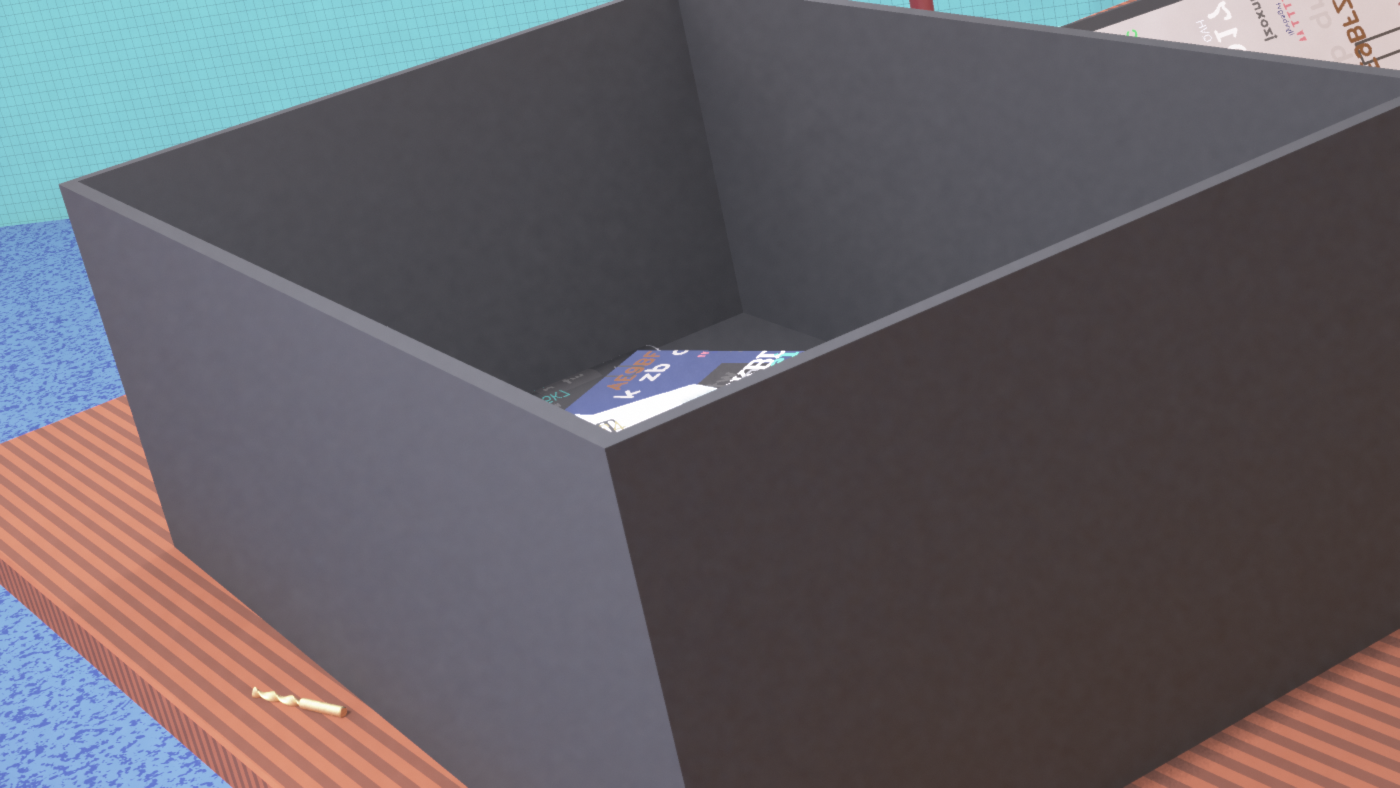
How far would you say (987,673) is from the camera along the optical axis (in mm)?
828

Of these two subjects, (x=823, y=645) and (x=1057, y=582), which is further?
(x=1057, y=582)

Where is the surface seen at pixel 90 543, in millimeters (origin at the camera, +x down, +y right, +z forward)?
(88, -357, 1325)

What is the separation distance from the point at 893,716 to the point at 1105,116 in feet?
1.26

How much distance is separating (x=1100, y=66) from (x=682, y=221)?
407 mm

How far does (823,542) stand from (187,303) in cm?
43.0

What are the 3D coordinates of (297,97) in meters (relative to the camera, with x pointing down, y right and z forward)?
(-0.583, -0.792, 4.455)

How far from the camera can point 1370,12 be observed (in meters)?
1.34

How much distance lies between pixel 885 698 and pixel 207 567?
553 mm

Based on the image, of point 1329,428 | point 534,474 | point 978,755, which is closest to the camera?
point 534,474

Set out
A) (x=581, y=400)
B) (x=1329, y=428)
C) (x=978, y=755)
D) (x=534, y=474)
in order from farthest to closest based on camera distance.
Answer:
1. (x=581, y=400)
2. (x=1329, y=428)
3. (x=978, y=755)
4. (x=534, y=474)

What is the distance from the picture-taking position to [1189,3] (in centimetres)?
130.4

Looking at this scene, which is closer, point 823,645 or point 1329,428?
point 823,645

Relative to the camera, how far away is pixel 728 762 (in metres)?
0.77

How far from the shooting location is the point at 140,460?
1437mm

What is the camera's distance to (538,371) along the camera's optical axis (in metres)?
1.39

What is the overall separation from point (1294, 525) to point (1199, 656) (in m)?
0.07

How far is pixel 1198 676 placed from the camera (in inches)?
34.95

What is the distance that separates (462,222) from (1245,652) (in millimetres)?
600

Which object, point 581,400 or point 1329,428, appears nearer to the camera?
point 1329,428

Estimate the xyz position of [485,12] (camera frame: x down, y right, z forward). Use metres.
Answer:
(-0.720, -0.405, 4.275)

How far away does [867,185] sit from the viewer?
4.185 feet

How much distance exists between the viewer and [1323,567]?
912mm
